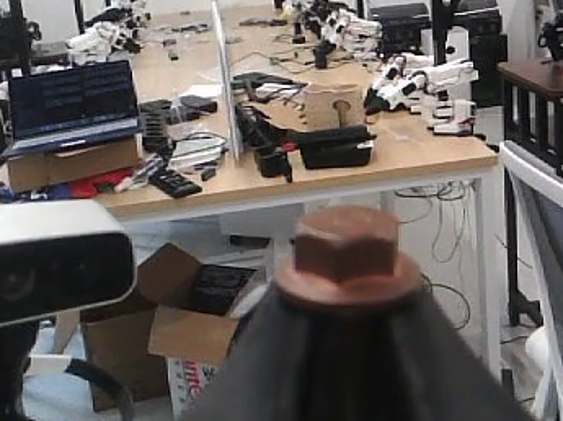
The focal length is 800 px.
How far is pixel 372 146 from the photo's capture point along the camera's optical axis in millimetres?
1879

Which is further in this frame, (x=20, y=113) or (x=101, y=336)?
(x=101, y=336)

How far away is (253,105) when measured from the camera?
7.911ft

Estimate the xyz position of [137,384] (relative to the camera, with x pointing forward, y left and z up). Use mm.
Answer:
(2380, 399, -481)

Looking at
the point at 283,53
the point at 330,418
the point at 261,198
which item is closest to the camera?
the point at 330,418

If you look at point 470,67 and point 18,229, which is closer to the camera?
point 18,229

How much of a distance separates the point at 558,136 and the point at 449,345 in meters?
2.110

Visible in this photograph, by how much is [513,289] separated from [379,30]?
1.156 m

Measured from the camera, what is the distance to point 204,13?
4.976 m

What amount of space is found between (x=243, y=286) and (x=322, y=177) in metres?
0.493

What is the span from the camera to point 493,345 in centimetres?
214.0

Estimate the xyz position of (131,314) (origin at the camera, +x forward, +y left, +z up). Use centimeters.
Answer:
(230.7, 41.1, -28.0)

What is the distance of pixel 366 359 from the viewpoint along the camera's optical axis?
10.5cm

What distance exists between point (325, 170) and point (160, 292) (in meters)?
0.639

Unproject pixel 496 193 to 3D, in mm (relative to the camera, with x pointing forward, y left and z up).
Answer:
(1950, -531, 40)

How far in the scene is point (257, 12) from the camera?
4.734m

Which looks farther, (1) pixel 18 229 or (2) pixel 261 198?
(2) pixel 261 198

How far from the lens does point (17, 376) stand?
0.231 m

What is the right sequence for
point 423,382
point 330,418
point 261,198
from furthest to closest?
1. point 261,198
2. point 330,418
3. point 423,382

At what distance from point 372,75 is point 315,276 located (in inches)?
105.92

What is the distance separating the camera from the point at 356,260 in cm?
10.6

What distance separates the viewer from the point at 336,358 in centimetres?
10.5

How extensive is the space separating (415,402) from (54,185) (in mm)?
1858
